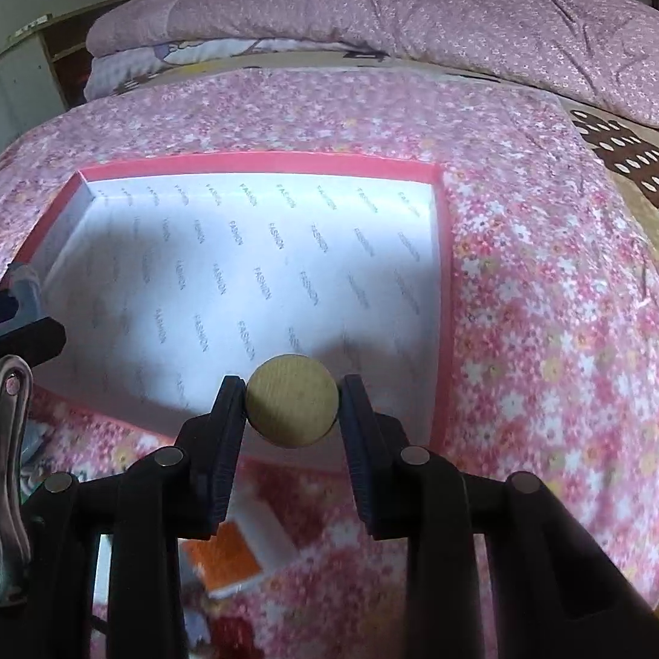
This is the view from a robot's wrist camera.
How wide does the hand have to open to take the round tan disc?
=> ~2.8 cm.
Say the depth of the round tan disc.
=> ~11.0 cm.
